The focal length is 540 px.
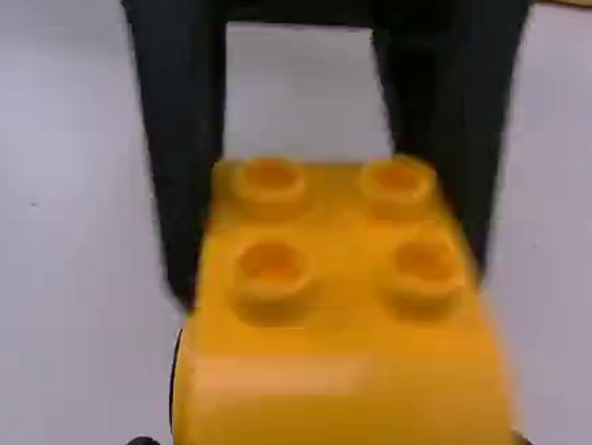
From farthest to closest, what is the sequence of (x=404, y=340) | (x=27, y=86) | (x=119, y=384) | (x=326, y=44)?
(x=326, y=44) → (x=27, y=86) → (x=119, y=384) → (x=404, y=340)

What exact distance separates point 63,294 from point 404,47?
4.14 inches

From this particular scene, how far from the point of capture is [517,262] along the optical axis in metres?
0.159

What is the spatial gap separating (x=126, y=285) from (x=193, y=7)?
95mm

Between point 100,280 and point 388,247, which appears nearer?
point 388,247

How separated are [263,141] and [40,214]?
80mm

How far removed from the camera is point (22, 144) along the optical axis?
7.70 inches

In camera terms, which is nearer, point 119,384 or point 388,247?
point 388,247

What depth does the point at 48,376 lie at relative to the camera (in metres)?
0.125

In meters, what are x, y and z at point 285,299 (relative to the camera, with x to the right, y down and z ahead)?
(-0.001, 0.008, 0.057)

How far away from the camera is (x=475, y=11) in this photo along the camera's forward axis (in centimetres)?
7.2

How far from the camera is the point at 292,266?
61 mm

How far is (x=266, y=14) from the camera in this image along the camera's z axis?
0.130 m

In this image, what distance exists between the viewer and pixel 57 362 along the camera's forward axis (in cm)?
12.8

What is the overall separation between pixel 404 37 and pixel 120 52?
0.179 meters

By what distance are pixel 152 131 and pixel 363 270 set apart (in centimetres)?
3.2

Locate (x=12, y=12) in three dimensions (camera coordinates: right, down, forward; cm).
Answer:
(-13.9, -10.2, 28.0)

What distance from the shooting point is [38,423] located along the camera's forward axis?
0.379ft

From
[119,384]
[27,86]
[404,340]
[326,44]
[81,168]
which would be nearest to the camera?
[404,340]

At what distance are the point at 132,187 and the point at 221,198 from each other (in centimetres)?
11.6

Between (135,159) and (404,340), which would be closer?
(404,340)

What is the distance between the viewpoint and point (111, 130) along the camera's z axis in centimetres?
20.4

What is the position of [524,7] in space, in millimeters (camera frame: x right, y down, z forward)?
(30, -29, 72)
